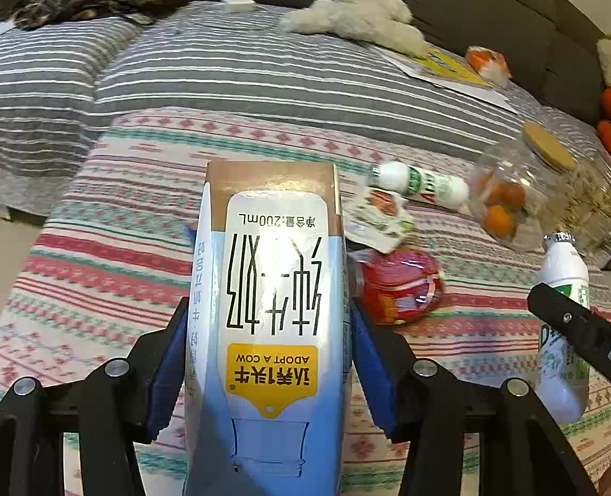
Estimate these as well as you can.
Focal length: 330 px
The z-distance from the camera to pixel (250,218) is 4.1 in.
The Euclidean distance from pixel (499,284) to pixel (452,111) measures 10.6 in.
Seen from the camera, pixel (7,129) lies at a depth of 14.0 in.
